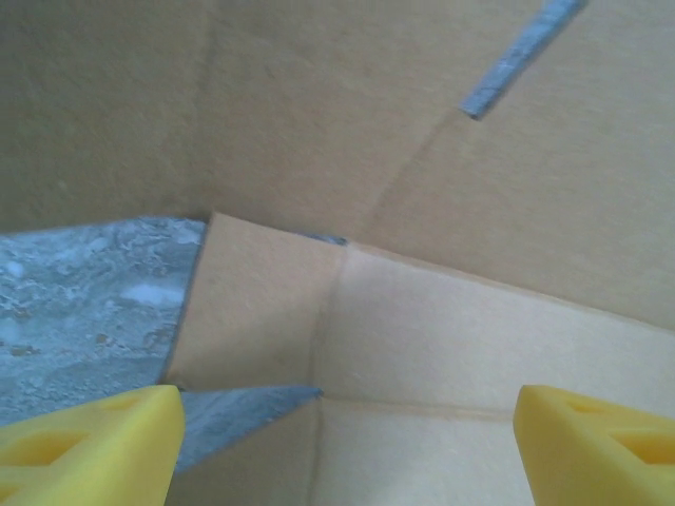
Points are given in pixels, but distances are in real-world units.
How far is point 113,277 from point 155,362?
0.05m

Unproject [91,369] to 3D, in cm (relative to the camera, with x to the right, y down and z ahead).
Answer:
(-12.4, 5.7, 20.2)

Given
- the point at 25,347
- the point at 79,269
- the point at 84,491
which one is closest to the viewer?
the point at 84,491

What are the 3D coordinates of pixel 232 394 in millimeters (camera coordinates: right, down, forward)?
(-57, 74, 215)

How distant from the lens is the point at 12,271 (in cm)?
21.3

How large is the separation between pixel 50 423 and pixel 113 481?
0.64 inches

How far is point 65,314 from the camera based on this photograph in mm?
211

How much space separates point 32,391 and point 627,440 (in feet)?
0.76

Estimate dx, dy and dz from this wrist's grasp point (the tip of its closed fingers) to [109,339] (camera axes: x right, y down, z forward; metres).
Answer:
(-0.121, 0.009, 0.118)

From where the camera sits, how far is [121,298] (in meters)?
0.22

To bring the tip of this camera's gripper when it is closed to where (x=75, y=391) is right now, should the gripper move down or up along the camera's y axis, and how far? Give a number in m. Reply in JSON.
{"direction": "down", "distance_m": 0.031}

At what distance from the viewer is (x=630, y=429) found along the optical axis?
6.9 cm

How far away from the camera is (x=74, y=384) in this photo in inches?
7.78

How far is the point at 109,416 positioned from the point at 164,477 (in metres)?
0.02

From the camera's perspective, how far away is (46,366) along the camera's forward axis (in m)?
0.20

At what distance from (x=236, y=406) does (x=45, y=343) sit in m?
0.10

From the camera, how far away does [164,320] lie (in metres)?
0.22

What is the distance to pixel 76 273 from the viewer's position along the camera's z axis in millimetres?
221

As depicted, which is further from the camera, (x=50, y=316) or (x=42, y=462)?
(x=50, y=316)

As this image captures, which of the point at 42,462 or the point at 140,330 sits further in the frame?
the point at 140,330

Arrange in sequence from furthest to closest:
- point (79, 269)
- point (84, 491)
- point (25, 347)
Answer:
point (79, 269)
point (25, 347)
point (84, 491)

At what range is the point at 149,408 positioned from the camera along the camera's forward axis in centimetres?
8.0

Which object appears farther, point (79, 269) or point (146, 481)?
point (79, 269)

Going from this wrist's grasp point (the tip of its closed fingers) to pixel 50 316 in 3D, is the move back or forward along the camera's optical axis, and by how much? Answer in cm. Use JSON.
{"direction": "forward", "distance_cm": 11.5}

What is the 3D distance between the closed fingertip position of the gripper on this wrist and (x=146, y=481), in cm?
4.2

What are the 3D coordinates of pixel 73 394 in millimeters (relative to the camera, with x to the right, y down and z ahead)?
(-129, 67, 195)
